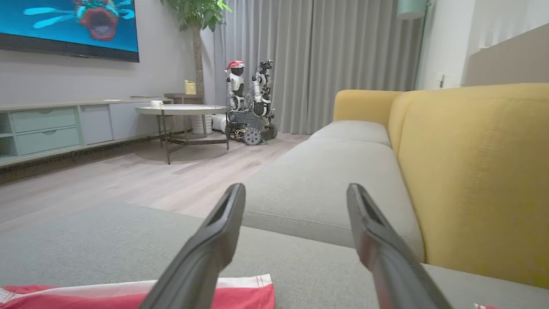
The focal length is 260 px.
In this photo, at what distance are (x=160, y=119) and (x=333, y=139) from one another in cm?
197.1

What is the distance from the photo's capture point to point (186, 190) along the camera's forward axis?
5.552ft

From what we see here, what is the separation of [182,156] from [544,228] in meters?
2.467

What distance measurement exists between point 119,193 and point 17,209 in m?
0.484

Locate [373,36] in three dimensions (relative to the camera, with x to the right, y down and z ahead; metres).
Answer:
(1.268, -1.502, 3.291)

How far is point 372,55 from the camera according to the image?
3.339m

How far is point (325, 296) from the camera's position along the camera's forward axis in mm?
322

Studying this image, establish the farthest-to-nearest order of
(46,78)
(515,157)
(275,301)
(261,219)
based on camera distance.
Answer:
(46,78) → (261,219) → (515,157) → (275,301)

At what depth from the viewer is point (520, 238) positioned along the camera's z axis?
0.416 metres

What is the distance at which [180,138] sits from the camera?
3156 millimetres

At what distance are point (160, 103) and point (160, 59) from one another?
1.207 metres

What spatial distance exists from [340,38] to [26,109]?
3250 mm

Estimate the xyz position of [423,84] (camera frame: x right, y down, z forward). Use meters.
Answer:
(1.573, -0.737, 2.657)

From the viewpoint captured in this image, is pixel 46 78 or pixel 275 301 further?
pixel 46 78

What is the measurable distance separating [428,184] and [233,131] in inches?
108.30

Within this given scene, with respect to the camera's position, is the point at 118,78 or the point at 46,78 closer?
the point at 46,78

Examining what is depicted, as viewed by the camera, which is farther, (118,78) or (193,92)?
(193,92)

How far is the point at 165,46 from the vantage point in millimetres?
3213

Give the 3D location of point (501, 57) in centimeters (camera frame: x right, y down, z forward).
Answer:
(97.4, -42.1, 104.5)

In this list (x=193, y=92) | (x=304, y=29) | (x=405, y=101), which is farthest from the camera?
(x=304, y=29)

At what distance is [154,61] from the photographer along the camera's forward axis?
3072mm

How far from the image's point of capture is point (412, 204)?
30.86 inches

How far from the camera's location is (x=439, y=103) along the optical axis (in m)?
0.791
